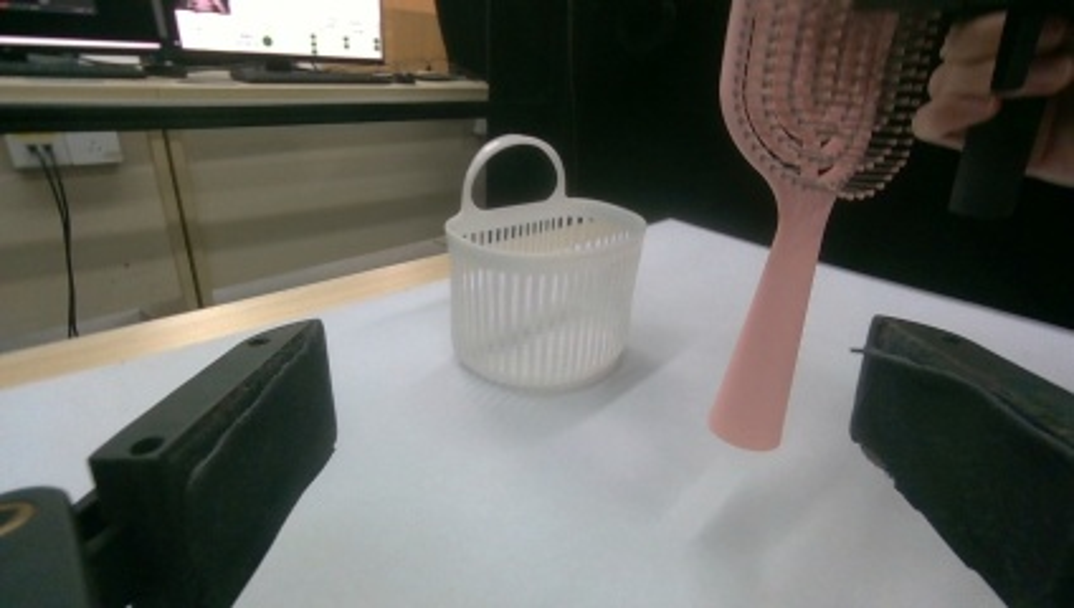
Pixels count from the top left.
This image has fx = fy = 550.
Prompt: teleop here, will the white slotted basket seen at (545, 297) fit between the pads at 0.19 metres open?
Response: yes

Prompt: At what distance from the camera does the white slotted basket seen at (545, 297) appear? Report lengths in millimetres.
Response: 309 millimetres

